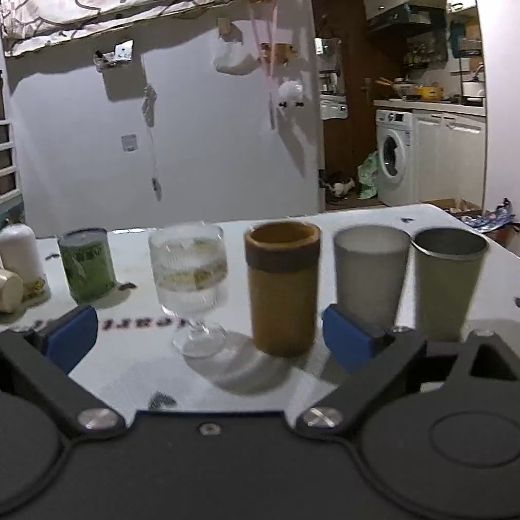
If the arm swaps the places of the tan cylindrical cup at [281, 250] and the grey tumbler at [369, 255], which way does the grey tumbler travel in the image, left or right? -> Left
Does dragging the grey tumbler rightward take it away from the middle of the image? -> Yes
